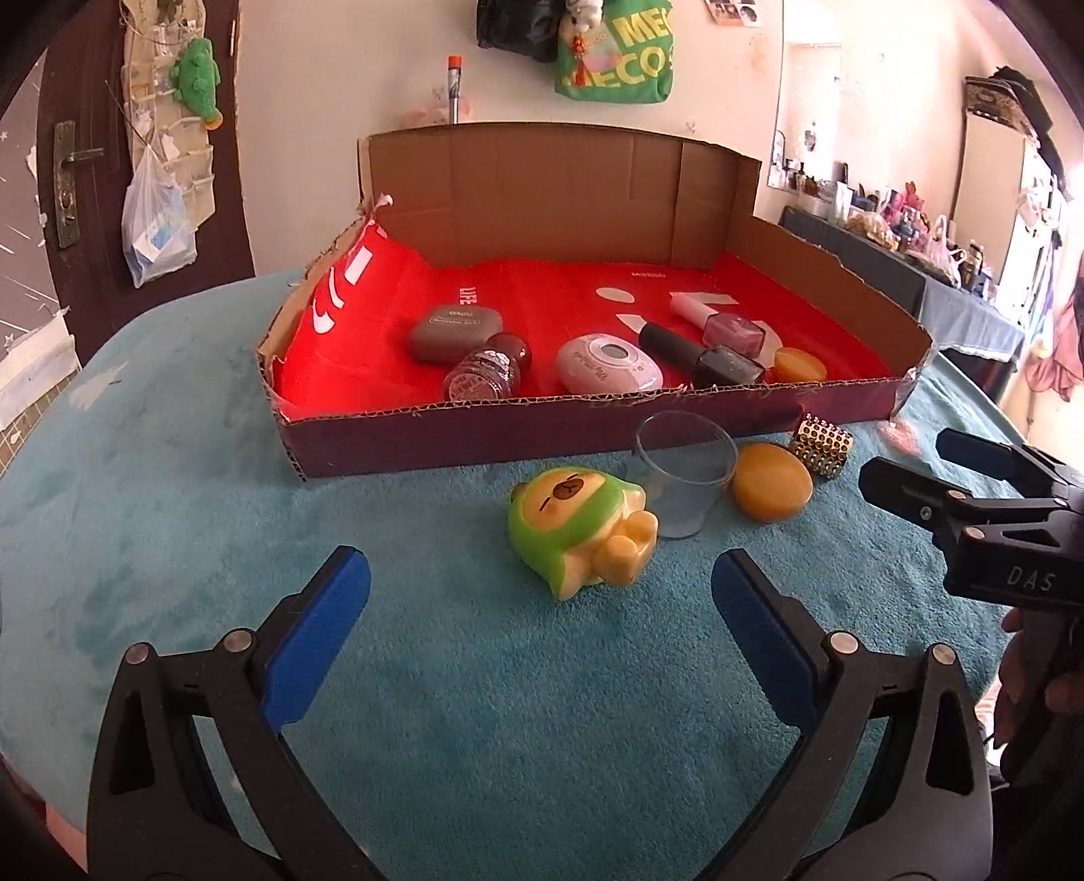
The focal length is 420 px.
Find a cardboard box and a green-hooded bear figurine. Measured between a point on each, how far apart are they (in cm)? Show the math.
Cardboard box: at (483, 191), depth ≈ 31.7 cm
Green-hooded bear figurine: at (581, 527), depth ≈ 11.6 cm
Offset across the image ≈ 24.2 cm
Depth offset = 31.7 - 11.6 = 20.1 cm
Total distance = √(offset across the image² + depth offset²) = √(24.2² + 20.1²) = 31.5 cm
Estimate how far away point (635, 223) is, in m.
0.356
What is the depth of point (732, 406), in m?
0.164
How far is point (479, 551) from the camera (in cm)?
14.2
